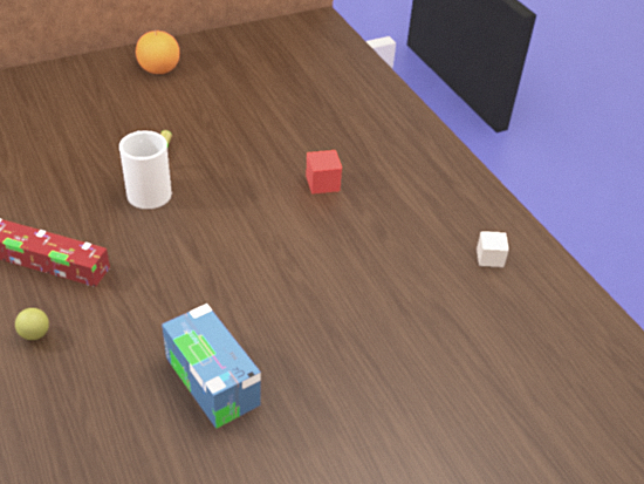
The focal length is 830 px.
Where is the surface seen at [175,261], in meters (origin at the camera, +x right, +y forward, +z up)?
(-0.220, 1.239, -0.030)

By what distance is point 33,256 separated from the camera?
1.191 meters

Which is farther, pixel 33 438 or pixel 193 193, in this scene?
pixel 193 193

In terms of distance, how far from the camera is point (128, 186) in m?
1.307

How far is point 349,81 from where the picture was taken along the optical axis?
162.0 centimetres

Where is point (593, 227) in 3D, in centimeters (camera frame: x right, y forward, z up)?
(89.5, 274.0, 4.6)

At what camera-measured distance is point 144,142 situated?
51.81 inches

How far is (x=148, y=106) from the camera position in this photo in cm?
152.8

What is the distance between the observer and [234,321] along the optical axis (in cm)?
115.9

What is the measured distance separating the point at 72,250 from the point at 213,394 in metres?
0.353

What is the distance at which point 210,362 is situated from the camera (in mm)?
1016

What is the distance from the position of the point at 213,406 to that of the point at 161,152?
0.444 metres

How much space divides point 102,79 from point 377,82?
1.727ft

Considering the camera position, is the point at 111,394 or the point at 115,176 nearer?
the point at 111,394

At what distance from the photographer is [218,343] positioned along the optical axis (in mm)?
1039

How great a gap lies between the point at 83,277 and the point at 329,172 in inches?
16.58

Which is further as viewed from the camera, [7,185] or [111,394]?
[7,185]
